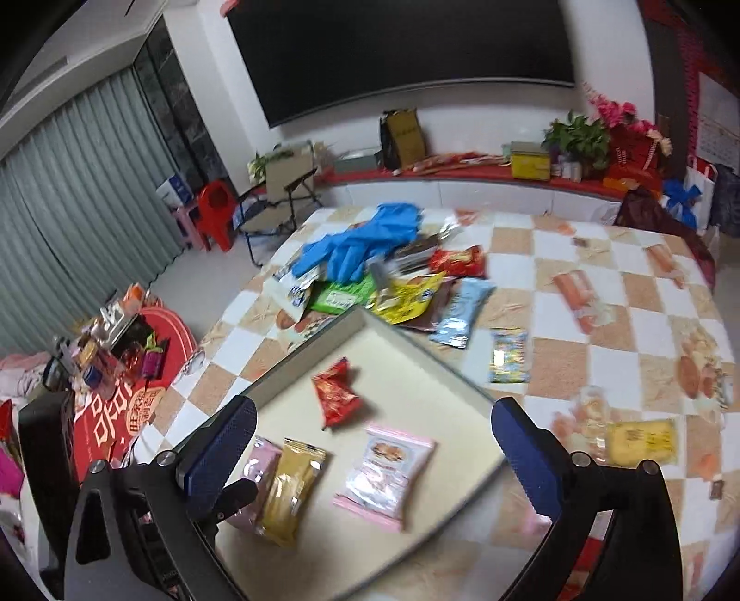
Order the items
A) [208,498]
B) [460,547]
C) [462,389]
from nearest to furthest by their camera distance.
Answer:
1. [208,498]
2. [460,547]
3. [462,389]

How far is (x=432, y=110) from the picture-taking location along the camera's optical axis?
1.187 m

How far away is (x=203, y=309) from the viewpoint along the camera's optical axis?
5.103 feet

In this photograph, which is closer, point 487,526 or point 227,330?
point 487,526

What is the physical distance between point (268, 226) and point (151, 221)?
1866 millimetres

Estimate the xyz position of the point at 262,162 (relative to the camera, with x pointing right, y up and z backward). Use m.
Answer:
(-0.846, 1.170, -1.821)

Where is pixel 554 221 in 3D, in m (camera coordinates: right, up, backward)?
(0.279, 0.147, -0.360)

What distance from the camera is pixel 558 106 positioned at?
835 mm

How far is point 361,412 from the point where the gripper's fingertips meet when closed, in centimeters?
12.9

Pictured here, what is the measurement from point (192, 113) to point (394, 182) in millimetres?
1879

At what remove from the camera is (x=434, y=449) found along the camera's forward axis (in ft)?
0.682

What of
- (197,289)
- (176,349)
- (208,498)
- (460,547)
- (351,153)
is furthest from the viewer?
(197,289)

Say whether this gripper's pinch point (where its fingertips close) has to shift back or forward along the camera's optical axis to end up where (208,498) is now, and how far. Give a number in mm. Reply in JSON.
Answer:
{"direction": "back", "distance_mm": 67}

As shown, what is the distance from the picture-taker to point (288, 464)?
0.691ft

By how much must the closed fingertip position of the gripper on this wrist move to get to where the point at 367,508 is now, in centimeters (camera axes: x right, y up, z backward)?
(-0.6, -10.3, -4.4)

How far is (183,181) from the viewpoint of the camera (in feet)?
6.453

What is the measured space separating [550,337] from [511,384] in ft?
0.224

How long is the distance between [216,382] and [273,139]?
6.887 feet

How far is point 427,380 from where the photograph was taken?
253 millimetres

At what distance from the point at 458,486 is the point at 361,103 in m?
1.767

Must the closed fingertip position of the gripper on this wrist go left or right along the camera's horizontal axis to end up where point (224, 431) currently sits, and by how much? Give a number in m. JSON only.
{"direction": "left", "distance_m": 0.050}

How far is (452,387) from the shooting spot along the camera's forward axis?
0.755ft

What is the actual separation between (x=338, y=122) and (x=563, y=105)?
1.287 metres

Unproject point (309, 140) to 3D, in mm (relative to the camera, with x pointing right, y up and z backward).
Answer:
(-356, 977, -1346)

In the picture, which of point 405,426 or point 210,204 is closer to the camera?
point 405,426

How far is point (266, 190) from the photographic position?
162.9 centimetres

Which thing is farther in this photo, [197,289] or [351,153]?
[197,289]
